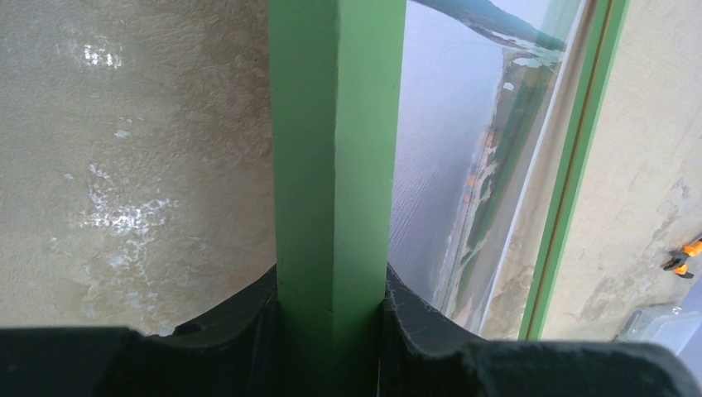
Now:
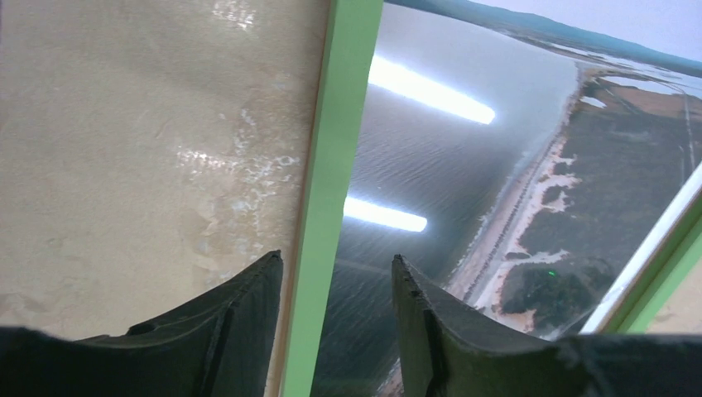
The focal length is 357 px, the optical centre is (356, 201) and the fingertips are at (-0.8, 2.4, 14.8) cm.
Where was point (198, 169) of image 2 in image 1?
[58, 236]
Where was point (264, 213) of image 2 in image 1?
[148, 261]
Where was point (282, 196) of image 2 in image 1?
[163, 240]
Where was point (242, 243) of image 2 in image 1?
[133, 297]
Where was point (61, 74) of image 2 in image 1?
out of view
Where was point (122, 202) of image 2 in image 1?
out of view
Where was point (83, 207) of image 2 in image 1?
out of view
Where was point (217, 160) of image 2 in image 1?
[77, 221]
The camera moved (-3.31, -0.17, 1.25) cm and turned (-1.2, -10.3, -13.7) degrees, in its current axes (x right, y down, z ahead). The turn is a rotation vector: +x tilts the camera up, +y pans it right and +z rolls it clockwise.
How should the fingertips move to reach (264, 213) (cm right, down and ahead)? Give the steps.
Match in image 1: (148, 261)
Lens distortion: small
Corrected for the turn = (148, 261) rotated by (1.2, 10.3, 13.7) degrees = (220, 209)
Shift in x = 220 - 264 = -44 px
Pixels from centre = 220 - 356 = -136 px
Depth = (focal length * move right - pixels from centre * move ahead) / shift = (357 * (-3.31) - (-136) * 1.25) / (-44) = (-1181.67 - (-170)) / (-44) = -1011.67 / (-44) = 23.0 cm
Right of the camera = (x - centre x) * depth / focal length = (264 - 356) * 23.0 / 357 = -5.9 cm
Down from the camera = (y - centre y) * depth / focal length = (213 - 201) * 23.0 / 357 = 0.8 cm
From the fingertips = (right, down, depth) - fingertips = (-5.9, 0.8, 23.0) - (-0.8, 2.4, 14.8) = (-5.1, -1.6, 8.2) cm
If I closed now, would that point be between the fingertips? no
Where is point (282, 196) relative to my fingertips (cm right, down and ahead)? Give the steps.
Match in image 1: (163, 240)
Lens distortion: small
Corrected for the turn = (163, 240) rotated by (1.2, 10.3, 13.7) degrees = (236, 194)
Shift in x = 236 - 282 = -46 px
Pixels from centre = 236 - 356 = -120 px
Depth = (focal length * move right - pixels from centre * move ahead) / shift = (357 * (-3.31) - (-120) * 1.25) / (-46) = (-1181.67 - (-150)) / (-46) = -1031.67 / (-46) = 22.4 cm
Right of the camera = (x - centre x) * depth / focal length = (282 - 356) * 22.4 / 357 = -4.6 cm
Down from the camera = (y - centre y) * depth / focal length = (196 - 201) * 22.4 / 357 = -0.3 cm
From the fingertips = (right, down, depth) - fingertips = (-4.6, -0.3, 22.4) - (-0.8, 2.4, 14.8) = (-3.8, -2.7, 7.6) cm
If I closed now, would that point be between the fingertips? no
